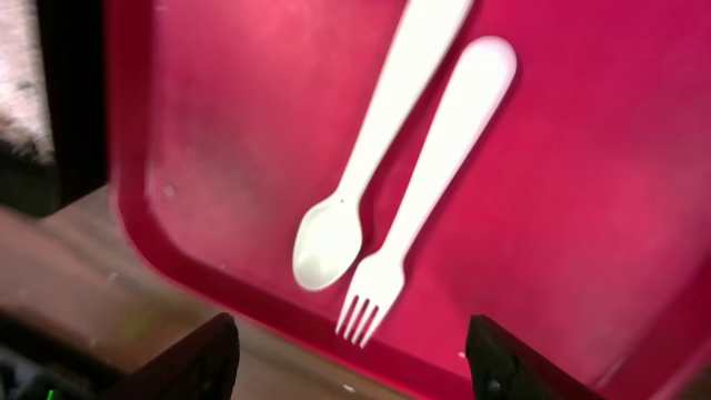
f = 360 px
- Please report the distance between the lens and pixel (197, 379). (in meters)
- 0.072 meters
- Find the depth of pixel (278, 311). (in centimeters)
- 21.6 centimeters
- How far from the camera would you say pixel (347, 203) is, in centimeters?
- 17.4 centimeters
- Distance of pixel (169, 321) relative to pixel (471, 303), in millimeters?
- 205 millimeters
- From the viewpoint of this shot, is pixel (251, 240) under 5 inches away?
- nope
